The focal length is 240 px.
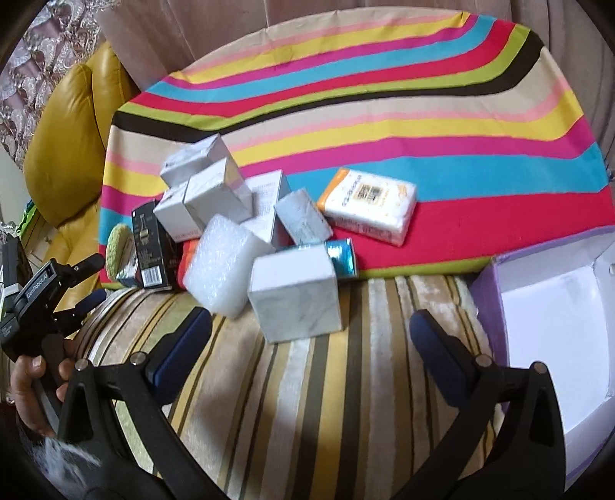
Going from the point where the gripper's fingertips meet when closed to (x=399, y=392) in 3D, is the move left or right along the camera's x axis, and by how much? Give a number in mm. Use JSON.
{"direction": "right", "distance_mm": 41}

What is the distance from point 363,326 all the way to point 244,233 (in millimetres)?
91

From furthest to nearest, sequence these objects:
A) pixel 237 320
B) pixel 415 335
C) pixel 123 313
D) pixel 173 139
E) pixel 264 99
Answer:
pixel 264 99
pixel 173 139
pixel 123 313
pixel 237 320
pixel 415 335

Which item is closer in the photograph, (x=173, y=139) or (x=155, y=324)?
(x=155, y=324)

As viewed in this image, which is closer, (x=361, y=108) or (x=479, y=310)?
(x=479, y=310)

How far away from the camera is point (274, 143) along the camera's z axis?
31.9cm

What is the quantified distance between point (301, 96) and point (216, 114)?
0.196 metres

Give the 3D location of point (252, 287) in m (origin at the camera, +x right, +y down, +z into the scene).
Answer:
(-0.029, 0.023, 0.113)

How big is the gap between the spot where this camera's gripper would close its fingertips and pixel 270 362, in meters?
0.040

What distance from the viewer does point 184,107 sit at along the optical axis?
427 millimetres

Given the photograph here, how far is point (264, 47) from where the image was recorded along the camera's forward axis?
446mm

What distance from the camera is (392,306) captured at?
13.6cm

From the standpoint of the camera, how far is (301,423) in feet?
0.280

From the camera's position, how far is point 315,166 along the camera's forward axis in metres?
0.264

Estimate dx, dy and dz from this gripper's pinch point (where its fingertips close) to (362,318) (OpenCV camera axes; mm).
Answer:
(29, 9, 1)

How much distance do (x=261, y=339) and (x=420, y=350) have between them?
0.088 meters

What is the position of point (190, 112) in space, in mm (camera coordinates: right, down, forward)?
(-271, -287, 425)

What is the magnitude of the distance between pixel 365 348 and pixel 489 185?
0.664ft

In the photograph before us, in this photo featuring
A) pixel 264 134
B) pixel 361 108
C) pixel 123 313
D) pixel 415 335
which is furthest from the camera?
pixel 264 134

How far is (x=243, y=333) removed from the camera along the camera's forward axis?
0.134m

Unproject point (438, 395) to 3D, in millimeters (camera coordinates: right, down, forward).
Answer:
(61, 75, 84)

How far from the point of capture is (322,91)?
39.6 cm

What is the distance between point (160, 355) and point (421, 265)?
0.173 metres

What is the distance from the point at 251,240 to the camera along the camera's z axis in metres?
0.145

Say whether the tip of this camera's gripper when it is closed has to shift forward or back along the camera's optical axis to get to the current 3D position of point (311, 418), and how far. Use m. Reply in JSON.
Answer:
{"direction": "back", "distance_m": 0.042}

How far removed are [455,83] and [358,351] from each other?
0.473 metres
